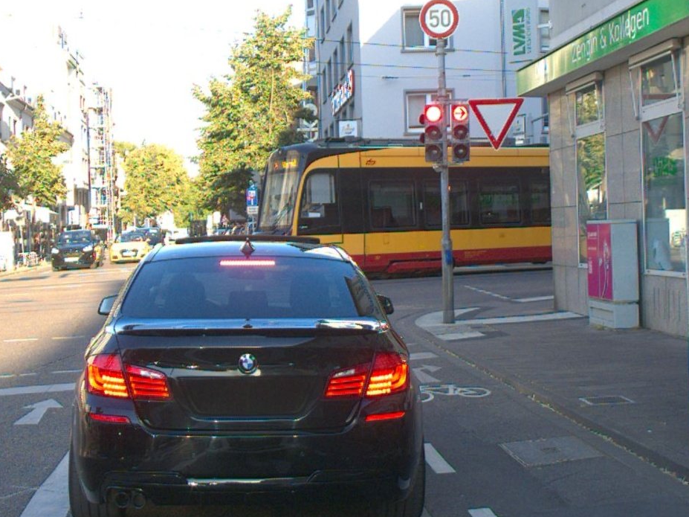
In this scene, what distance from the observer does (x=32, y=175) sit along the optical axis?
212 ft

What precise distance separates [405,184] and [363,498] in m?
28.9

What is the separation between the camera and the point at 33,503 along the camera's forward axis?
6.99 meters

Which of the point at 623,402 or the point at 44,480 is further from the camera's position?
the point at 623,402

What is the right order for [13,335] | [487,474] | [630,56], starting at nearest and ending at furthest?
[487,474] → [630,56] → [13,335]

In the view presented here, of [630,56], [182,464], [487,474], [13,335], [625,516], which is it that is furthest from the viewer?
[13,335]

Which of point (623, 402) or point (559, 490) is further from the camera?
point (623, 402)

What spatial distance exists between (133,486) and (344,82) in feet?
161

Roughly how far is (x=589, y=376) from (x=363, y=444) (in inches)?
236

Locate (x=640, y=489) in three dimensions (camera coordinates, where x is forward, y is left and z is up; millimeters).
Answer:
(6864, -1659, -1238)

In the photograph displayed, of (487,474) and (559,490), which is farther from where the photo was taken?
(487,474)

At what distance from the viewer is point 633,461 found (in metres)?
7.58

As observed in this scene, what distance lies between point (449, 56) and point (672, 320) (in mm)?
33691

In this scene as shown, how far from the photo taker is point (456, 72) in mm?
47155

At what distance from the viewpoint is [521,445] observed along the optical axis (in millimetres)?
8419

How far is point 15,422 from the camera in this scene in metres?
9.66

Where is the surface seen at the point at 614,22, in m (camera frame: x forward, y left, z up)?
(14.76, -3.28, 2.73)

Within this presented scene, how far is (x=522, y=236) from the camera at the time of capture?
33294mm

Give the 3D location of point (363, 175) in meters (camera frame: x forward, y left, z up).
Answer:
(30.66, -0.47, 2.01)

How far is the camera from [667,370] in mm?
11297

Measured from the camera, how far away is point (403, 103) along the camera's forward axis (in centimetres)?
4701

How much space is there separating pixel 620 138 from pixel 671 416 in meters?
7.75

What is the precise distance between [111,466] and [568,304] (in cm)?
1390
